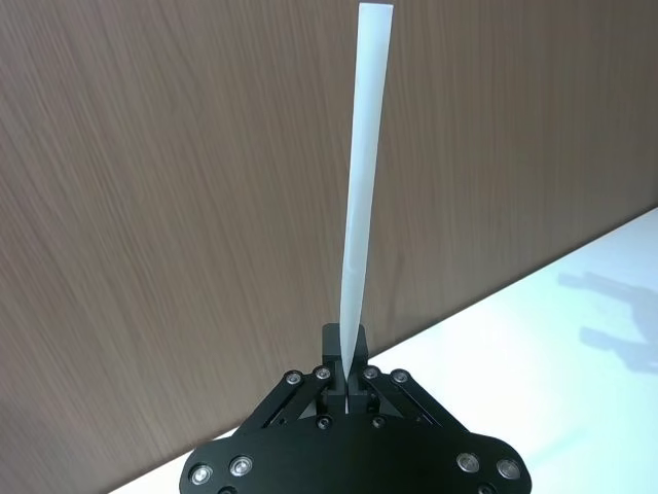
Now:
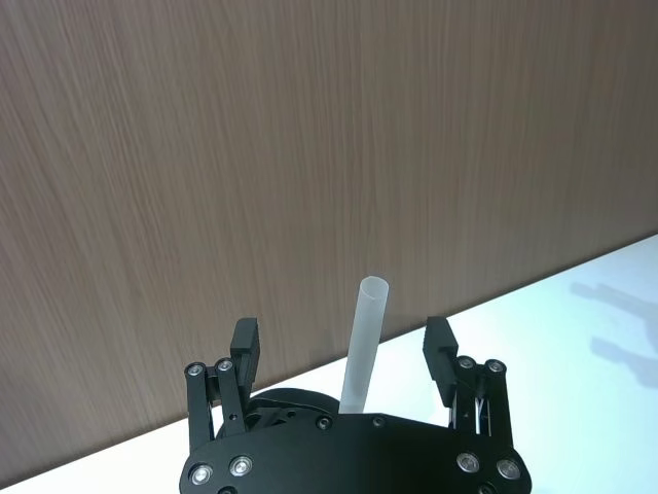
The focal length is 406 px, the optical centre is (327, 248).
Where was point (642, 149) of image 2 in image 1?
[614, 136]
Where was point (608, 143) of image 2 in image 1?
[580, 135]
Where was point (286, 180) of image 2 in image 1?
[266, 212]
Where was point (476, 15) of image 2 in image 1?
[432, 34]
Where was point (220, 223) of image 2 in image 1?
[207, 260]
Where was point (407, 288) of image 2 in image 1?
[397, 298]
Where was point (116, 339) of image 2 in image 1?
[121, 380]
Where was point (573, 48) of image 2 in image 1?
[532, 51]
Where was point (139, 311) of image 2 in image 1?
[139, 351]
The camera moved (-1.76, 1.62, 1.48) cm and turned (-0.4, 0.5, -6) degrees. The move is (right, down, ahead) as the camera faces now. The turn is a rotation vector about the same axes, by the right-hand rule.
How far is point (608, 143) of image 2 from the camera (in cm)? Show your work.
In image 1: (580, 135)
Lens distortion: small
Without the rotation = (580, 135) rotated by (0.4, -0.5, 6) degrees = (586, 159)
Disparity in x = 586 - 608 = -22 px
Pixels from centre = 586 - 327 = 259 px
Depth = (focal length * move right - pixels from centre * move ahead) / disparity = (406 * (-1.76) - 259 * 1.48) / (-22) = (-714.56 - 383.32) / (-22) = -1097.88 / (-22) = 49.9 cm
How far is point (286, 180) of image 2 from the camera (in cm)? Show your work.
In image 1: (266, 212)
Lens distortion: small
Without the rotation = (266, 212) rotated by (0.4, -0.5, 6) degrees = (267, 203)
Disparity in y = 203 - 180 = 23 px
Pixels from centre = 203 - 248 = -45 px
Depth = (focal length * move down - pixels from centre * move ahead) / disparity = (406 * 1.62 - (-45) * 1.48) / 23 = (657.72 - (-66.6)) / 23 = 724.32 / 23 = 31.5 cm
